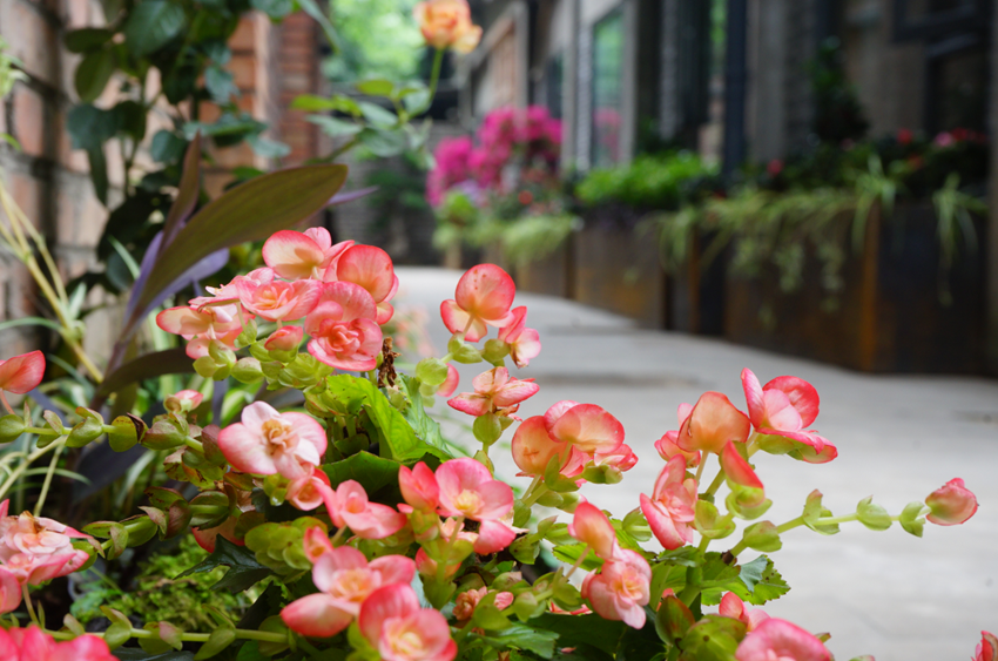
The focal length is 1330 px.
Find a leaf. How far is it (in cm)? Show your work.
Position in the image: (245, 217)
Opposite edges: (137, 302), (342, 166)
Size in pixels = √((342 - 137)² + (302 - 166)²) = 246 px
True size ≈ 14.3 cm
Distance = focal length · true size / size in pixels = 1330 · 14.3 / 246 = 77.3 cm
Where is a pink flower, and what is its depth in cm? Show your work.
Position in the image: (343, 589)
Opposite edges: (288, 625), (400, 555)
Size in pixels = √((400 - 288)² + (625 - 555)²) = 132 px
True size ≈ 4.6 cm
Distance = focal length · true size / size in pixels = 1330 · 4.6 / 132 = 46.3 cm
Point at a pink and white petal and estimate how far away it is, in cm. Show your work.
Position in the image: (316, 616)
Opposite edges: (281, 613), (352, 619)
Size in pixels = √((352 - 281)² + (619 - 613)²) = 71 px
True size ≈ 2.5 cm
Distance = focal length · true size / size in pixels = 1330 · 2.5 / 71 = 46.8 cm
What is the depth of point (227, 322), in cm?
53.2
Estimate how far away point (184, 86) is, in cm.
113.1
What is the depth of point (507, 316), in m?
0.541
